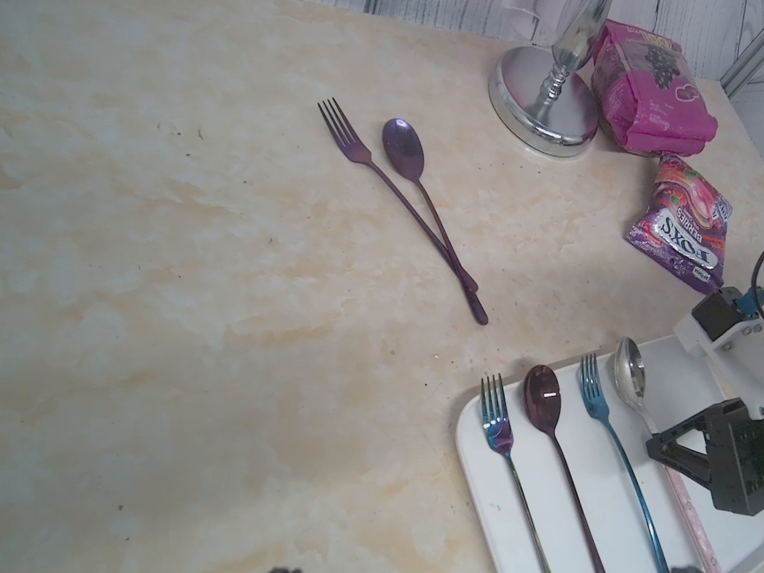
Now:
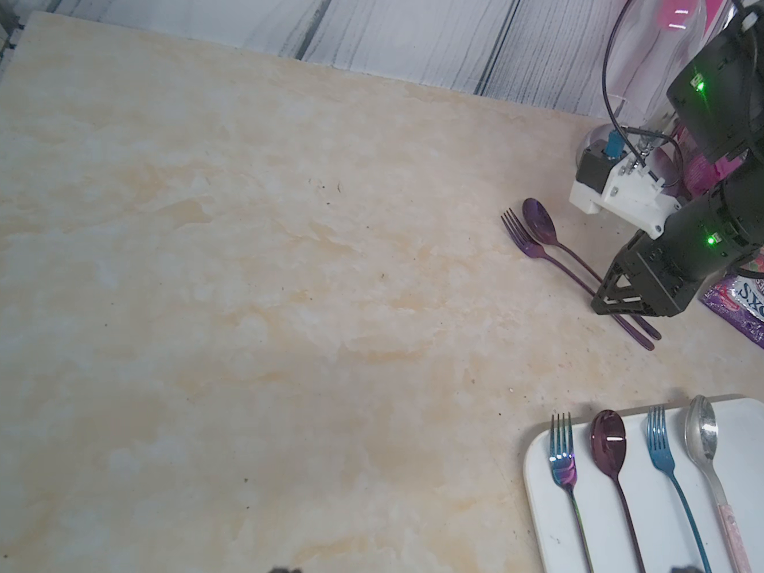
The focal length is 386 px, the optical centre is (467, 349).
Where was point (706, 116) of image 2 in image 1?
moved
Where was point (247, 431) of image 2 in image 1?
[113, 449]
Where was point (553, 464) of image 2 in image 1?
[488, 430]
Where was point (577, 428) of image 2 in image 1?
[510, 388]
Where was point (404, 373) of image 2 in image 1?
[311, 352]
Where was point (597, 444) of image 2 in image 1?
[531, 402]
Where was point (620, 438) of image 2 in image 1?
[554, 393]
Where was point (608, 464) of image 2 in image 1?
[544, 421]
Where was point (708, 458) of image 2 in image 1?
[639, 397]
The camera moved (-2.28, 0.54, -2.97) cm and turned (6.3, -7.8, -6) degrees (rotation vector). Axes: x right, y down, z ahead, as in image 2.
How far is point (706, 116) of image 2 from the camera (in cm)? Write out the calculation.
In image 1: it moved, so can't triangulate
Depth ≈ 25.0 cm
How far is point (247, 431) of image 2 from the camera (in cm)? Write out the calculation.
In image 1: (113, 449)
Lens distortion: small
Without the rotation = (113, 449) rotated by (-6.3, 7.8, 6) degrees = (182, 450)
Parallax in x = 182 - 247 = -65 px
Pixels from centre = 182 - 467 = -285 px
Depth = (focal length · move right - pixels from centre · move ahead) / parallax = (386 · (-2.28) - (-285) · (-2.97)) / (-65) = (-880.08 - 846.45) / (-65) = -1726.53 / (-65) = 26.6 cm
